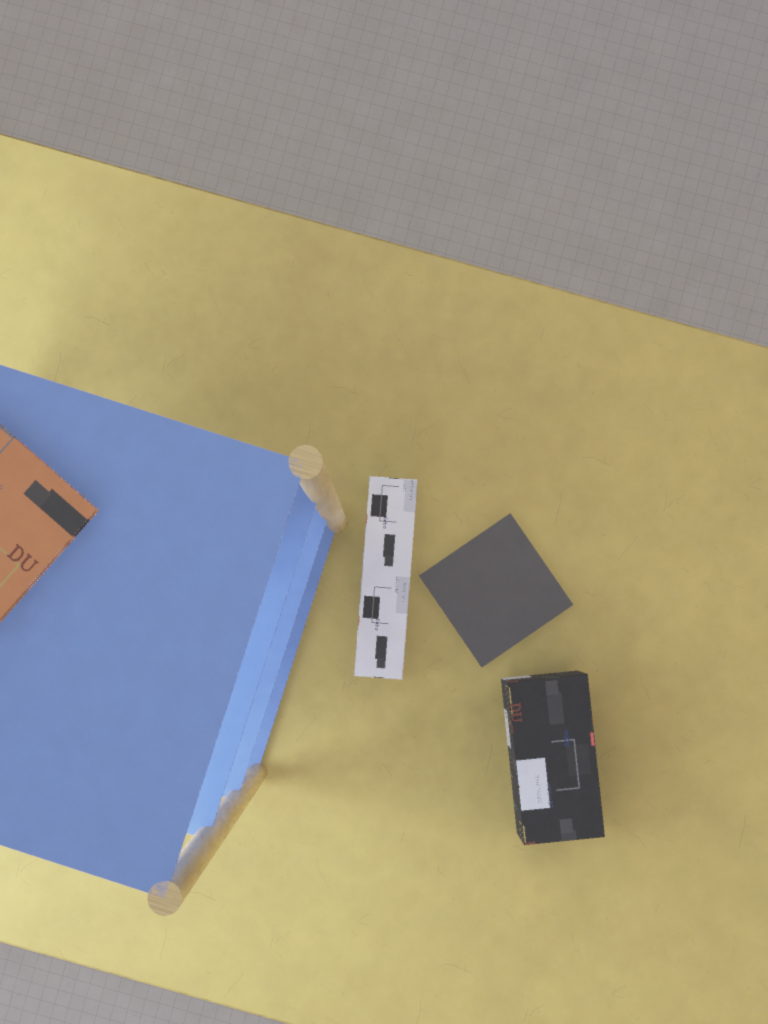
[request] Work out whether point <216, 446> or the box seen at <385, 577> is the more distant one.
[reply] the box seen at <385, 577>
[request] Depth reading at the tile seen at <496, 590>, in feet?
[reply] 5.3 ft
[request] Say how far point <650, 259> is from the tile seen at <496, 590>. Report lengths in feet.
[reply] 2.9 ft
[request] the depth at point <139, 264>, in feet?
[reply] 5.4 ft
[request] Measure point <216, 446> to the box seen at <385, 577>, straight line. Report lengths in feet.
[reply] 2.2 ft
[request] depth of point <650, 259>
Report lengths in feet.
[reply] 7.8 ft
